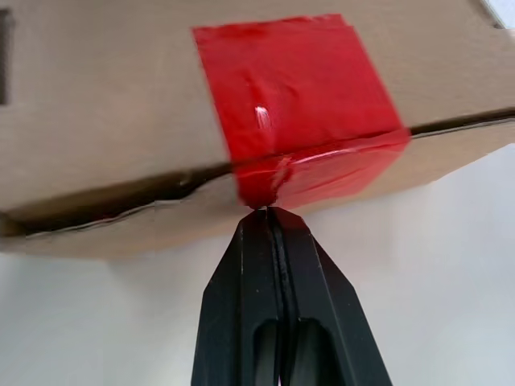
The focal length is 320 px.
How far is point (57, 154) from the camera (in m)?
0.072
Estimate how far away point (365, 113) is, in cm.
7.9
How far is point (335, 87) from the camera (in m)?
0.082
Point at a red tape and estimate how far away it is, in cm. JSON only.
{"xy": [294, 104], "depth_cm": 7.8}
